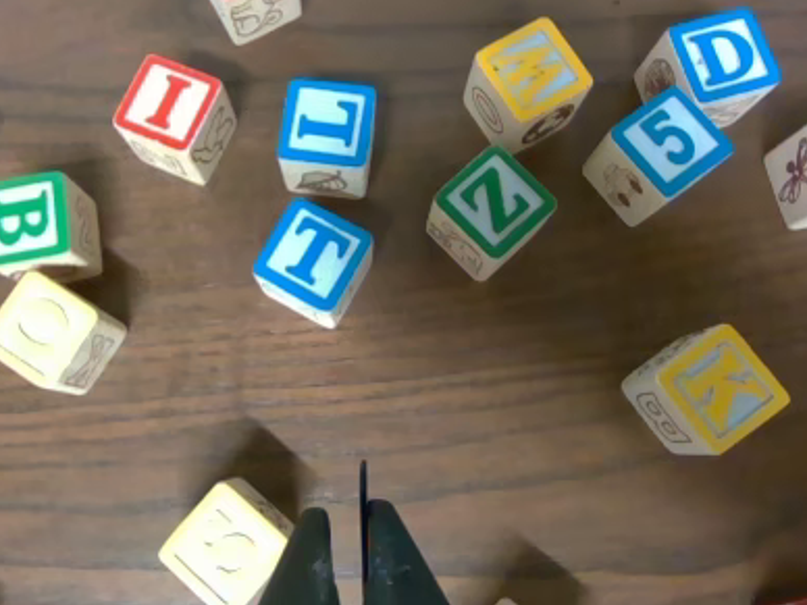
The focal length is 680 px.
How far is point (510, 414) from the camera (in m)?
0.236
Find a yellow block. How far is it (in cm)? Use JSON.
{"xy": [718, 381], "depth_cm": 20.5}
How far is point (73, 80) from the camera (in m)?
0.268
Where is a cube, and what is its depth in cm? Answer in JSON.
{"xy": [662, 148], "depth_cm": 22.0}
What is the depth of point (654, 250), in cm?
24.5
